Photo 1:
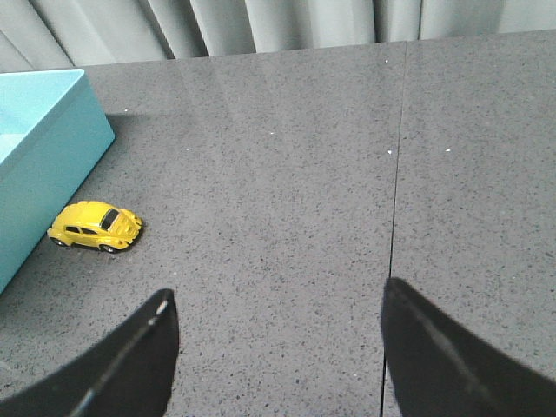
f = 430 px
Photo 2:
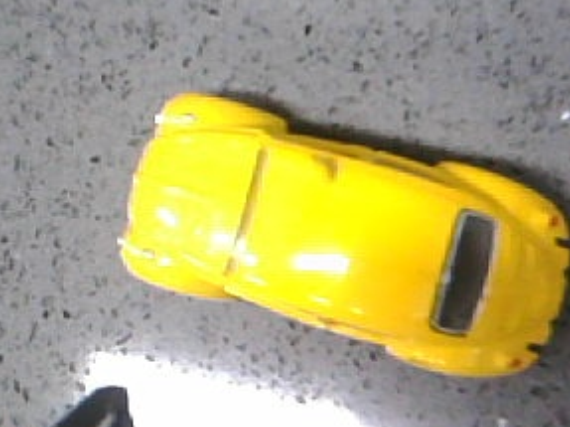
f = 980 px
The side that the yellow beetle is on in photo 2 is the right.
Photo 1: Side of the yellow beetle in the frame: left.
